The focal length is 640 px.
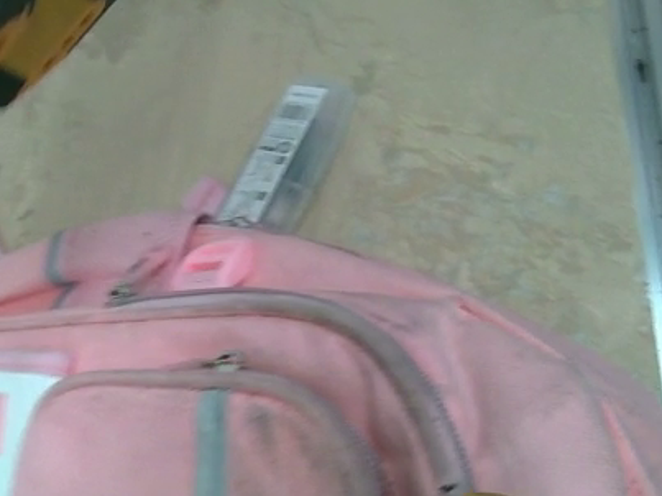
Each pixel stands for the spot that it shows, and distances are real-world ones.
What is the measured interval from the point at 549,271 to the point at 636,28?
129 mm

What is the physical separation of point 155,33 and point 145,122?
0.271ft

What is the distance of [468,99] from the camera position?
33.7cm

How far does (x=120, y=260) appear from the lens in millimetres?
300

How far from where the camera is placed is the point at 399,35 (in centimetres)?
37.4

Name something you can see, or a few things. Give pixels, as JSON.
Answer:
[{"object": "clear packet", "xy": [289, 156]}]

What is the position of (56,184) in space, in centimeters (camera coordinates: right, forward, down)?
(-19.5, 44.0, -4.5)

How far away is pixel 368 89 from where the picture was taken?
366mm

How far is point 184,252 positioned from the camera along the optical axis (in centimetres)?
27.8

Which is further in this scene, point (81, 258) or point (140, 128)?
point (140, 128)

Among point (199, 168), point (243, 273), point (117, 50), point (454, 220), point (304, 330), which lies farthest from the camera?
point (117, 50)

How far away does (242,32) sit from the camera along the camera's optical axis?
1.417ft

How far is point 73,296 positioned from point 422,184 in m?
0.181

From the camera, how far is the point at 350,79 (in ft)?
1.228

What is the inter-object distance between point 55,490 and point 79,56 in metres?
0.401

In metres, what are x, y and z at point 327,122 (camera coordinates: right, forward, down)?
(-0.003, 0.367, -0.070)

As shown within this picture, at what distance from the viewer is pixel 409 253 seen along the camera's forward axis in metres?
0.310

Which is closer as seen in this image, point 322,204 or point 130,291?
point 130,291
